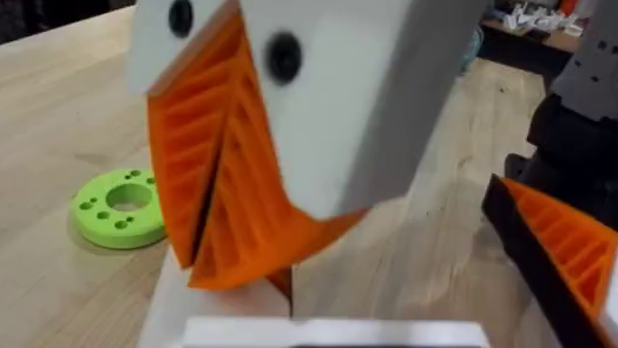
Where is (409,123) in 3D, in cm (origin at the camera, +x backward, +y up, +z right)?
(-9.2, 1.1, 2.1)

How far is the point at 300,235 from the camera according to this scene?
0.107 meters

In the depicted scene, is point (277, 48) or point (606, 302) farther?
point (606, 302)

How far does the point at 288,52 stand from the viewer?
0.093 meters

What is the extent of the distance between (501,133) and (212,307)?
623 millimetres

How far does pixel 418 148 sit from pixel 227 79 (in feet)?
0.199

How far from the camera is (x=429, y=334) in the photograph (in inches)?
3.83

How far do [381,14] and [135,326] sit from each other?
0.290 metres

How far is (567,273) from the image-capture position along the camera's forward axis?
0.168 metres

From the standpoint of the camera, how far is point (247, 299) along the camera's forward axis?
11.9 centimetres

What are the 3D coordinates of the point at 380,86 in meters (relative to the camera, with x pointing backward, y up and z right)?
(-0.081, 0.016, 0.013)

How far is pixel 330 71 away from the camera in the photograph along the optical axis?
8.6cm

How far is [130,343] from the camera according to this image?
286mm

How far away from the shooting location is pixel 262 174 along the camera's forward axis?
114mm

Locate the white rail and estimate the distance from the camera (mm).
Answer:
(326, 335), 96 mm

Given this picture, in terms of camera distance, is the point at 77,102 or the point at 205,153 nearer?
the point at 205,153

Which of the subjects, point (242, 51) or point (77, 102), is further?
point (77, 102)

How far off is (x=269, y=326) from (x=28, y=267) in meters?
0.303
